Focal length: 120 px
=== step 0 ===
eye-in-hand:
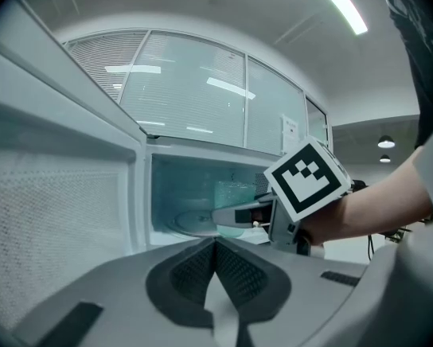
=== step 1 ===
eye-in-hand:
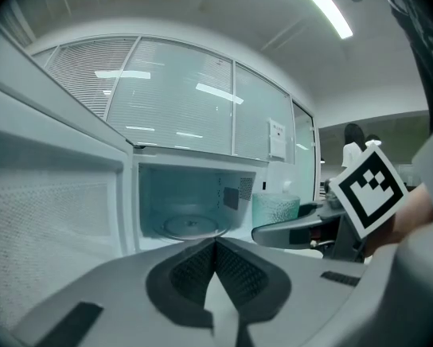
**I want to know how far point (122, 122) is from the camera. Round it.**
About 0.72 m from the camera.

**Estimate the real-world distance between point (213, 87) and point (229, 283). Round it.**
Best guess: 1.33 m.

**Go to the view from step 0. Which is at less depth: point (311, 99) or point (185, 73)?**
That's point (185, 73).

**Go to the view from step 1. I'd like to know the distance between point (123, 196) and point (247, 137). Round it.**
It comes to 1.20 m.

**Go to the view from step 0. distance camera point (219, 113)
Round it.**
About 0.97 m.

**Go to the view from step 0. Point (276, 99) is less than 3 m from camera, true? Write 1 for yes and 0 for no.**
1

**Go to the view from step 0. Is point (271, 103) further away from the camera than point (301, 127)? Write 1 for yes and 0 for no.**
0

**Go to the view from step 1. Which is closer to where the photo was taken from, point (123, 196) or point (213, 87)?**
Point (123, 196) sits closer.

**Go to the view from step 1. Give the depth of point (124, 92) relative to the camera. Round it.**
I'd estimate 0.71 m.

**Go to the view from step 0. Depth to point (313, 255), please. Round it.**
About 0.11 m from the camera.

